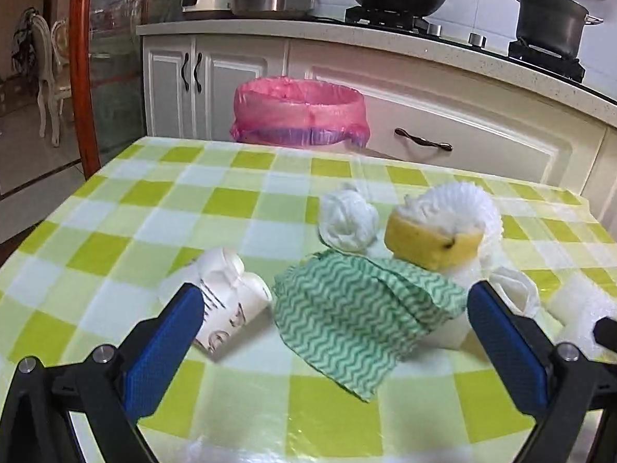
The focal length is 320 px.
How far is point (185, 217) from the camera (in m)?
0.314
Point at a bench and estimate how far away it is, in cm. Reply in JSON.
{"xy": [77, 229], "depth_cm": 26.3}
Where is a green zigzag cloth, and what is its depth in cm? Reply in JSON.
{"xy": [364, 312], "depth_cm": 18.7}
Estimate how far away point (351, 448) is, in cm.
14.4
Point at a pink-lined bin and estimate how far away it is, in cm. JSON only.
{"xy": [300, 109], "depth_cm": 48.7}
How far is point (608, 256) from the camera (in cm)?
33.9
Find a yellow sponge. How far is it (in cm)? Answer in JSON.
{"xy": [434, 242], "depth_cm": 19.2}
